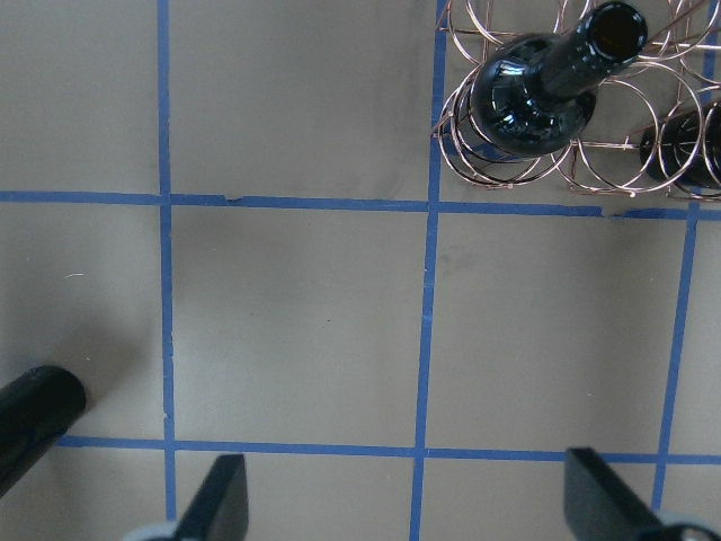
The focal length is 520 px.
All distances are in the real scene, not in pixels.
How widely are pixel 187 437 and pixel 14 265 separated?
0.753 ft

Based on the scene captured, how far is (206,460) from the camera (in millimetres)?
511

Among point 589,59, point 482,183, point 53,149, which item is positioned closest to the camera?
point 589,59

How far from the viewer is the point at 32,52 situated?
17.89 inches

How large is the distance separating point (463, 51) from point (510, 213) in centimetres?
14.6

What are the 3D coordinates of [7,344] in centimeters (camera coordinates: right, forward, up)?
(-34.5, 49.6, -7.4)

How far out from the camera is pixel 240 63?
17.93 inches

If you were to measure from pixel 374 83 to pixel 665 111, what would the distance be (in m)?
0.26

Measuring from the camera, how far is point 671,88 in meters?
0.46

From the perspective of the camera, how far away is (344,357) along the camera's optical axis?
495 millimetres

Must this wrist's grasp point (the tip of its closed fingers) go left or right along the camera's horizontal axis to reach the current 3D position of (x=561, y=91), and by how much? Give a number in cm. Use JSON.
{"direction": "right", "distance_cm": 8.4}

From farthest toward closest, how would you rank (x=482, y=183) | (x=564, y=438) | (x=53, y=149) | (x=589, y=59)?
(x=564, y=438)
(x=53, y=149)
(x=482, y=183)
(x=589, y=59)

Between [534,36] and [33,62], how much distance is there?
0.42 metres

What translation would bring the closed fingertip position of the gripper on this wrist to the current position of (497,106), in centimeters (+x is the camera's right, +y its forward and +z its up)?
(6.4, 14.0, 15.2)

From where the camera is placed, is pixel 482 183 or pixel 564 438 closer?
pixel 482 183

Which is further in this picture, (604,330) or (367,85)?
(604,330)

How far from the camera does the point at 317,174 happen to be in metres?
0.47

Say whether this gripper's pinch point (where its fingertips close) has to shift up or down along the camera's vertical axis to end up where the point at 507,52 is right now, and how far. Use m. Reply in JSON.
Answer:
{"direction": "up", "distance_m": 0.182}

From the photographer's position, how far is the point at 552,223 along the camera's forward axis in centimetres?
47.5

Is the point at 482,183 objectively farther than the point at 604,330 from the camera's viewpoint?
No

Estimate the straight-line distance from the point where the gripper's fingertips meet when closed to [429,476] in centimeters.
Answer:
38.5

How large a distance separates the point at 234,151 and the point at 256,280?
0.387ft

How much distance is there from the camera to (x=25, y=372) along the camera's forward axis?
48.3cm

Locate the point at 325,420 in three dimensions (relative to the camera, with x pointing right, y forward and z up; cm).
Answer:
(-4.1, 50.4, -14.9)

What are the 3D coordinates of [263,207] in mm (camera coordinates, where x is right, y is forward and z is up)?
(-95, 474, 54)

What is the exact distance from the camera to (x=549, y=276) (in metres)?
0.48

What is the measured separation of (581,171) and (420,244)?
0.516ft
